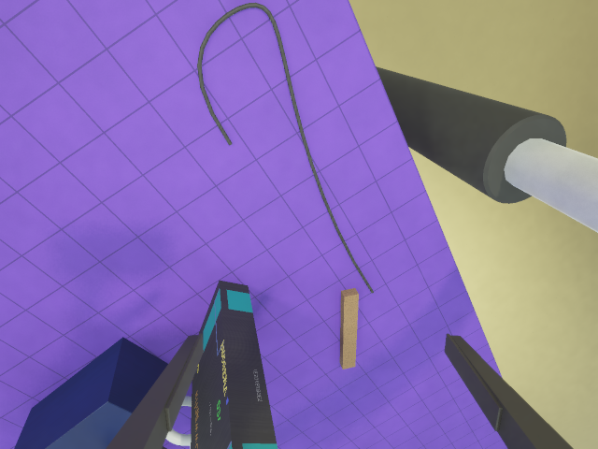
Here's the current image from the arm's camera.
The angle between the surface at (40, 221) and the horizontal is 0 deg.
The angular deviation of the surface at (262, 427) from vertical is 0 deg.
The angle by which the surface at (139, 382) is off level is 90 deg.
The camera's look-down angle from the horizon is 58 deg.
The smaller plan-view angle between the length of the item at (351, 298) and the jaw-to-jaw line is 87 deg.
